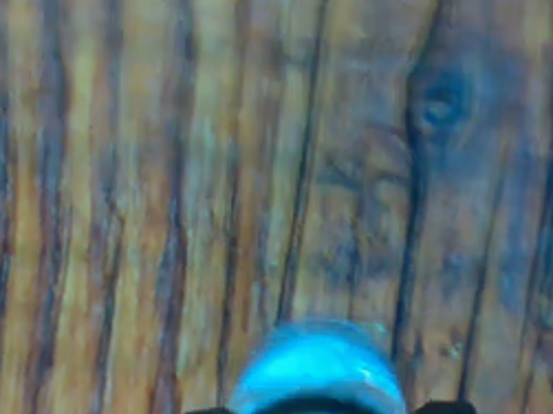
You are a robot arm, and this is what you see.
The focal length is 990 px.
As far as I can tell, point (x=448, y=106) is 37.2 centimetres from the camera.
As far as I can tell, point (x=73, y=263) is 38.8 centimetres from the camera.
As far as I can tell, point (x=362, y=258) is 38.1 centimetres from the camera.
As far as I can tell, point (x=377, y=91) is 37.3 centimetres from the camera.
As far as I can tell, point (x=221, y=27) is 37.3 centimetres from the camera.
